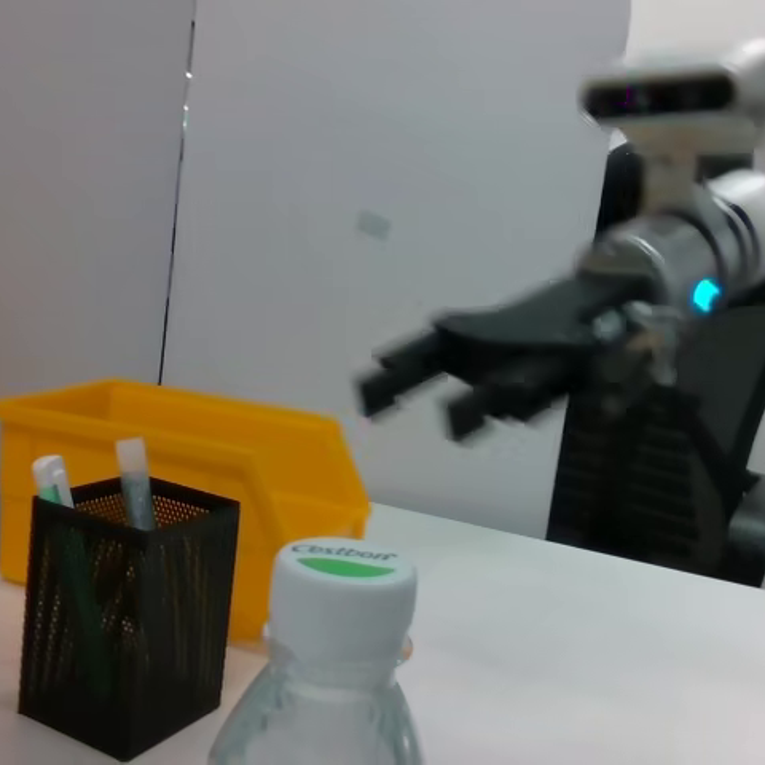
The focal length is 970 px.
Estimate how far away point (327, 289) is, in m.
0.944
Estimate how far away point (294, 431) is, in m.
0.681
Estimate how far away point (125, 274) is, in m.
0.904
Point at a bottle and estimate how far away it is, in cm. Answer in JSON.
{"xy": [332, 671], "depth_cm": 19.8}
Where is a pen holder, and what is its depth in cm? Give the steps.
Location: (125, 639)
Endpoints: (26, 610), (227, 628)
Apparent span = √((227 − 26)² + (628 − 610)²) = 202 px
True span ≈ 9.7 cm
Distance from the camera = focal length × true span / apparent span = 970 × 9.7 / 202 = 46.6 cm
